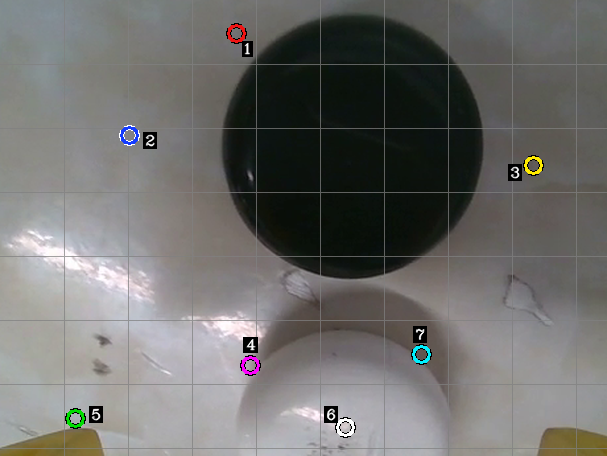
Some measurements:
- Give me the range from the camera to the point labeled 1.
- around 0.107 meters
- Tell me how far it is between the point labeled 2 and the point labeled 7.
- around 0.084 meters
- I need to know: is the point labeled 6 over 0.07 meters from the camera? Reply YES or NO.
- YES
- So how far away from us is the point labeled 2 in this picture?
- around 0.114 meters
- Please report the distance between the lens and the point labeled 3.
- around 0.111 meters
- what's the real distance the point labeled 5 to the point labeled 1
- around 0.105 meters
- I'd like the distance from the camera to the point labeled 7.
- around 0.125 meters
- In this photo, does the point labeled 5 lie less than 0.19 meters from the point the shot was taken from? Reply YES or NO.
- YES
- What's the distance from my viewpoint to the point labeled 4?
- around 0.128 meters
